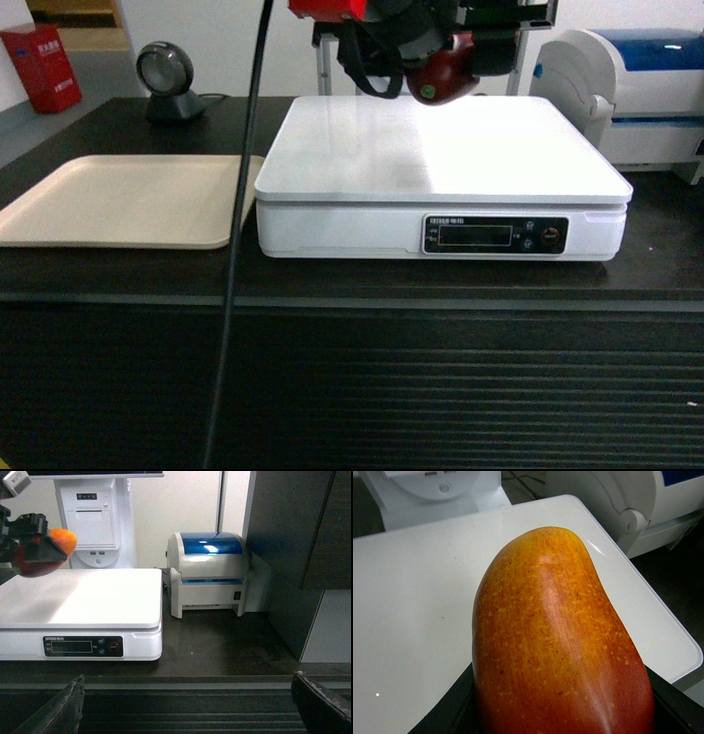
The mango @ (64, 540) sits 13.4 in from the camera.
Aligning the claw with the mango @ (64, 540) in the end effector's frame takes 5.7 in left and 0.0 in up.
